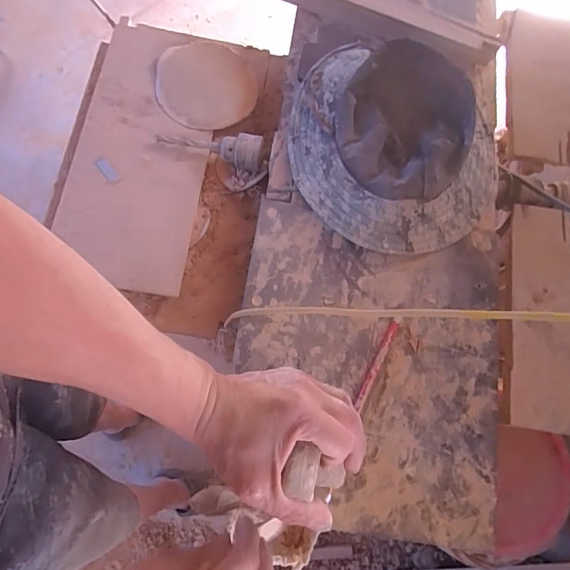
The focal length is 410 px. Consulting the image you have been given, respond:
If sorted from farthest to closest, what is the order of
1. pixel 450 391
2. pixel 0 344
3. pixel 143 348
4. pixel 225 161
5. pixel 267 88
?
pixel 267 88 > pixel 225 161 > pixel 450 391 > pixel 143 348 > pixel 0 344

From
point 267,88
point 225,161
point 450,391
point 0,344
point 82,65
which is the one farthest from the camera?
point 82,65

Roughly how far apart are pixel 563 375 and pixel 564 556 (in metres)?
0.607

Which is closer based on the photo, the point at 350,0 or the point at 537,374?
the point at 537,374

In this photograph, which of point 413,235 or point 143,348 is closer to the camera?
point 143,348

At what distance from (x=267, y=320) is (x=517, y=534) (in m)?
0.636

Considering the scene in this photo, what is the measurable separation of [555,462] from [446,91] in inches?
29.09

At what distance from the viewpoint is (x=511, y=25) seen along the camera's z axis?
71.6cm

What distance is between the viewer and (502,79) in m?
0.668

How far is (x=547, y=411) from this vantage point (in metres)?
0.526

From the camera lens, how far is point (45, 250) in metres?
0.236

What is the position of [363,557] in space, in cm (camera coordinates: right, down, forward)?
(21.5, 74.7, 111.4)

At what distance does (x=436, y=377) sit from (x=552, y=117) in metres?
0.475

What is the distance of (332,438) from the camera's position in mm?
289

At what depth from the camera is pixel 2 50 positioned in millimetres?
1609

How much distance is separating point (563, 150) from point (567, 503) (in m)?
0.646

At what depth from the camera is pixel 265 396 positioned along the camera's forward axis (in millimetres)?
300

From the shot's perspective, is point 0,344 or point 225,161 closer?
point 0,344

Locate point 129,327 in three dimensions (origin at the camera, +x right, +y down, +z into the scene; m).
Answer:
(-0.104, 0.029, 0.273)

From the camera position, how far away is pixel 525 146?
64.5 cm

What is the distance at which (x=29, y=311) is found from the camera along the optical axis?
22.9 centimetres

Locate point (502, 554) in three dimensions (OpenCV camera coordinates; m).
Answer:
(0.402, 0.498, 0.753)

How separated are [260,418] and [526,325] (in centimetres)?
43.9
